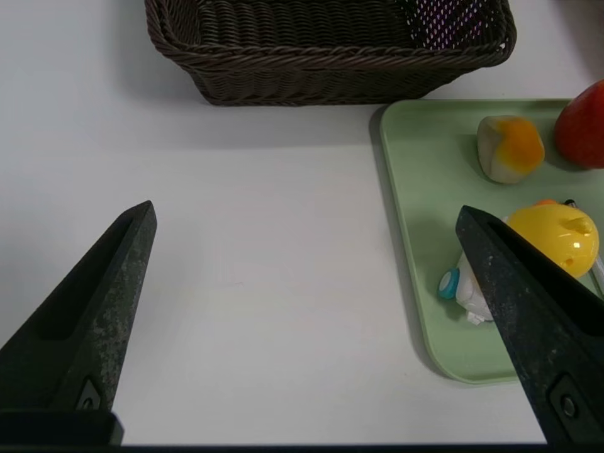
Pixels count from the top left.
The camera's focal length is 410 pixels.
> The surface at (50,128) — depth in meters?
About 0.36 metres.
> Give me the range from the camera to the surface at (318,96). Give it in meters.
Maybe 0.39 metres.
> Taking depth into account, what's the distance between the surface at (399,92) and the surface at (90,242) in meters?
Looks like 0.31 metres.
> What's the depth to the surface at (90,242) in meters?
Estimated at 0.32 metres.
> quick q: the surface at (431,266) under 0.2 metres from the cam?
nope
